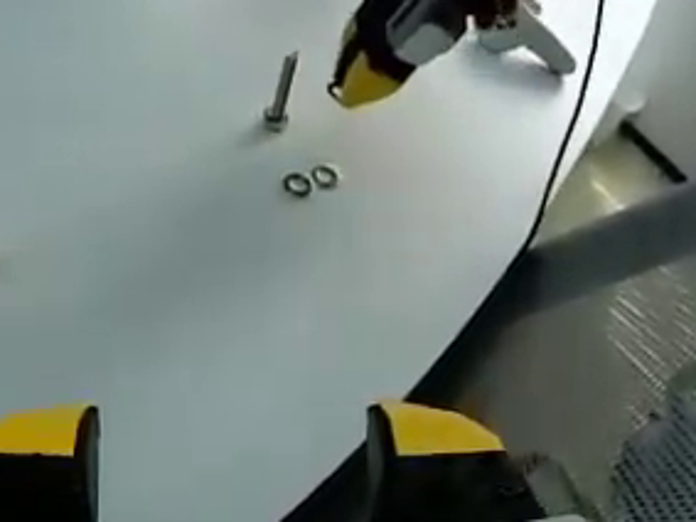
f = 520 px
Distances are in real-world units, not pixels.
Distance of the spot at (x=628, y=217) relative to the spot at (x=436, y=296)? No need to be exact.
5 in.
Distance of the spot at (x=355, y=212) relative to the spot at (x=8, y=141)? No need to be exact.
9 in.
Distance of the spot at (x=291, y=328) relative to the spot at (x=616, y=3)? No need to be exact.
39 in.
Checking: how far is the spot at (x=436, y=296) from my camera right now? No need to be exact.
13 in.
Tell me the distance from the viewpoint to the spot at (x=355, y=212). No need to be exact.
13 in.
